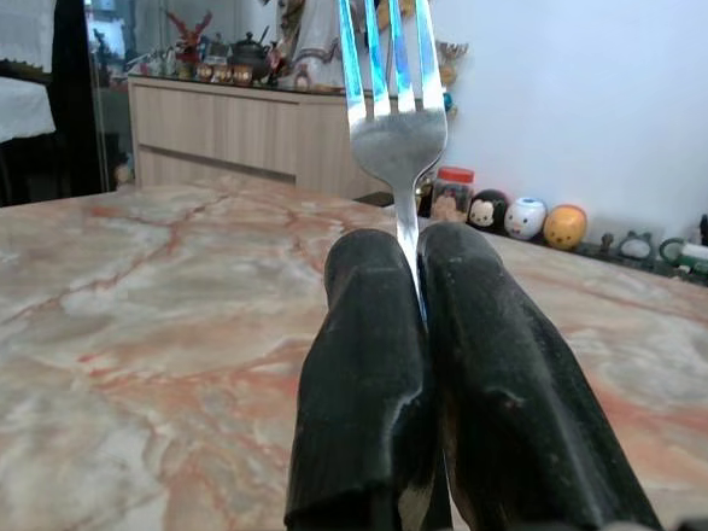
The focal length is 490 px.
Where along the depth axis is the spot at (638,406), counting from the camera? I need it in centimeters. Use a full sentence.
From the lens, the spot at (638,406) is about 36 centimeters away.

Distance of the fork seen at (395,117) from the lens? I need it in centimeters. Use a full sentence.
The fork seen at (395,117) lies at roughly 11 centimeters from the camera.

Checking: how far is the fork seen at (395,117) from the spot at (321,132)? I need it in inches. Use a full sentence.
A string stretched from the fork seen at (395,117) to the spot at (321,132) would measure 39 inches.

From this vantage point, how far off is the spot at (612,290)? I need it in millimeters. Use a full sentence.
The distance from the camera to the spot at (612,290) is 579 millimeters.

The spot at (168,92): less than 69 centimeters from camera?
no

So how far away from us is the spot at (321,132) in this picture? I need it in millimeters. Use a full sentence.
The camera is separated from the spot at (321,132) by 1061 millimeters.

